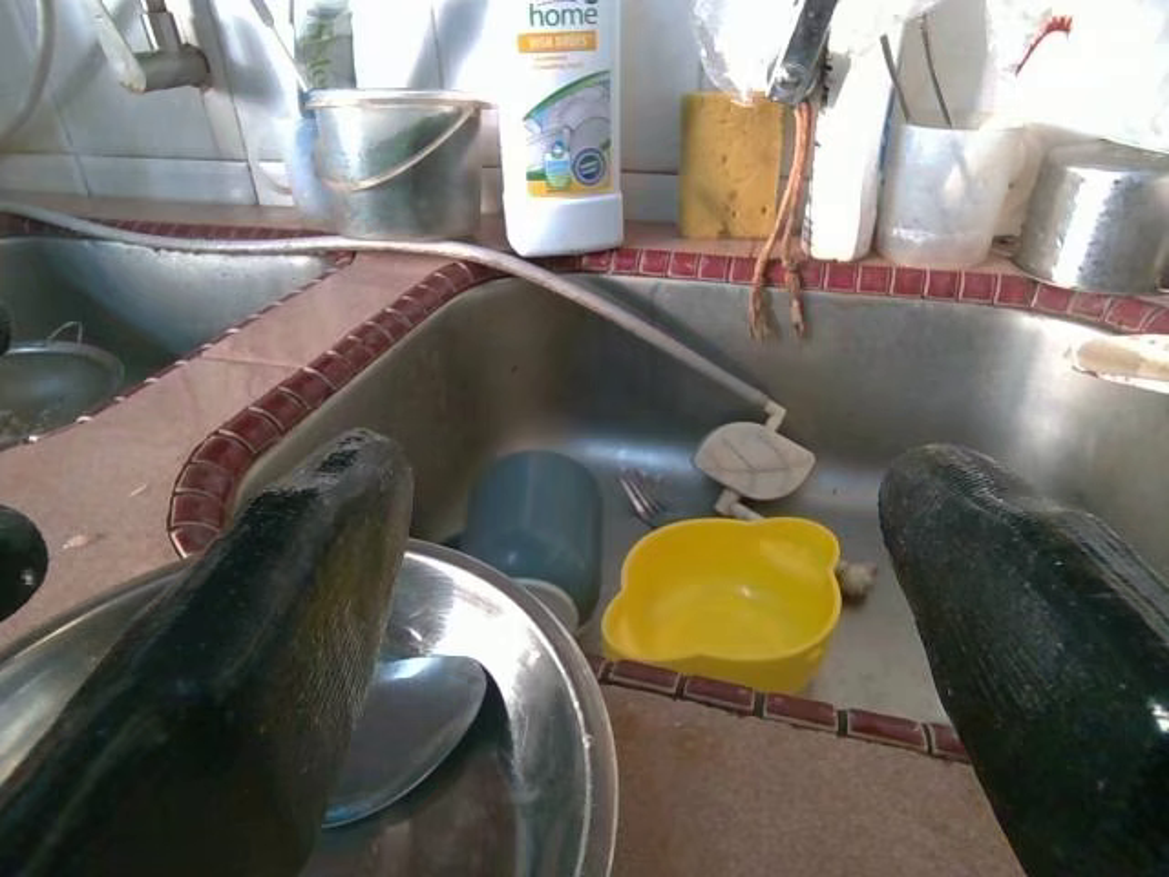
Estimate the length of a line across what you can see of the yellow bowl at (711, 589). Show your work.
Physical size ≈ 10.6 cm
Opposite edges: (624, 571), (837, 615)
Size in pixels = √((837 - 624)² + (615 - 571)²) = 217 px
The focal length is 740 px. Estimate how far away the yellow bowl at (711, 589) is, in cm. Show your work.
Distance = focal length × physical size / size in pixels = 740 × 10.6 / 217 = 36.1 cm
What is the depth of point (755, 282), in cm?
47.0
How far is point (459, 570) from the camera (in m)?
0.19
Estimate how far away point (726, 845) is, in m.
0.16
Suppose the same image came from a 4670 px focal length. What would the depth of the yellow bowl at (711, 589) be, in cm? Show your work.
Distance = focal length × physical size / size in pixels = 4670 × 10.6 / 217 = 228.1 cm
